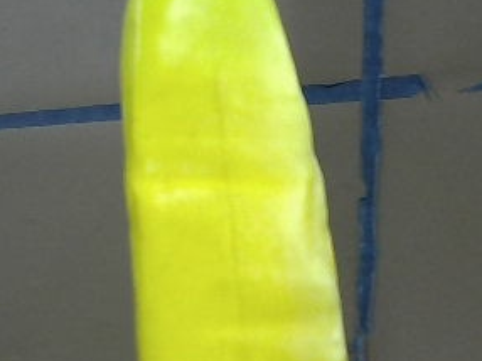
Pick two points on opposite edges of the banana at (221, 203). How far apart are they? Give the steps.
Actual size ≈ 3.2 cm
Endpoints: (129, 212), (325, 195)
Apparent size = √((325 - 129)² + (212 - 195)²) = 197 px
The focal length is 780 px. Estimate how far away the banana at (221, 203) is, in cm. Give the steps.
Distance = focal length · actual size / apparent size = 780 · 3.2 / 197 = 12.7 cm
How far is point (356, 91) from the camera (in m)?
0.35
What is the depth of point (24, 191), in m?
0.46
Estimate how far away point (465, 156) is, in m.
0.32
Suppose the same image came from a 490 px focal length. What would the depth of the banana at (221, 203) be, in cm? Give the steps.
Distance = focal length · actual size / apparent size = 490 · 3.2 / 197 = 8.0 cm
